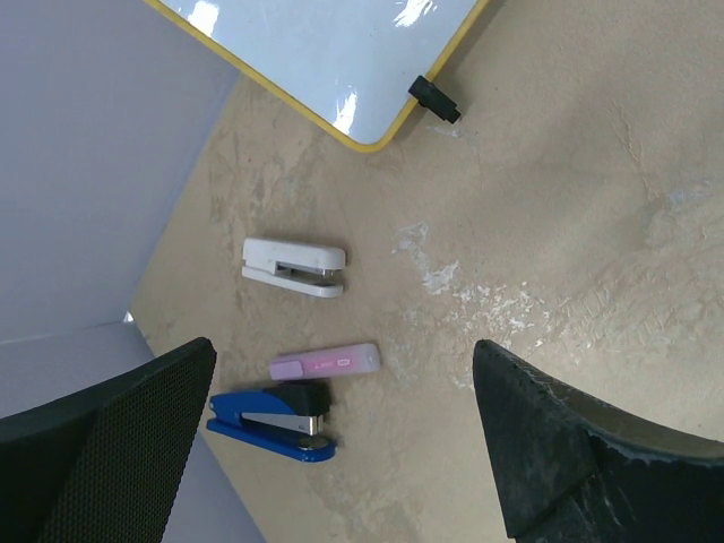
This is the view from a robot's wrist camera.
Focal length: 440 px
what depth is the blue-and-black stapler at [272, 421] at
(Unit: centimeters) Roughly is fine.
41 centimeters
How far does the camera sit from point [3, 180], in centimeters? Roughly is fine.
37 centimeters
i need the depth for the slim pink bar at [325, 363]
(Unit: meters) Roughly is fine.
0.38 meters
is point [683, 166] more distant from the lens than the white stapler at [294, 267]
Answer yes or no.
no
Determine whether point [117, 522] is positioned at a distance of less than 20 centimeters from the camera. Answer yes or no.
yes
